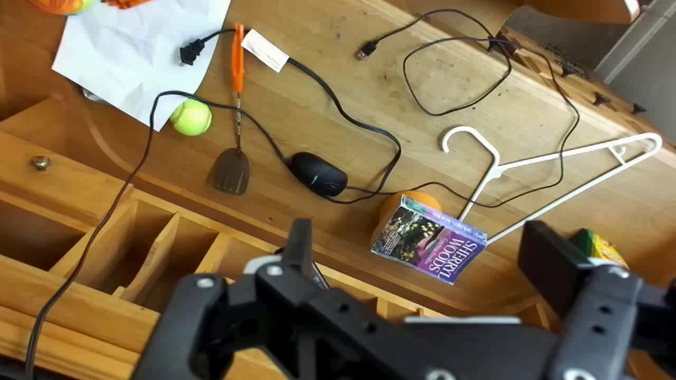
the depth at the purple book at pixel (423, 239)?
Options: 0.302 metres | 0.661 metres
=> 0.661 metres
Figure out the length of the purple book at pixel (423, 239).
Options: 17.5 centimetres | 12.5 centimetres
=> 17.5 centimetres
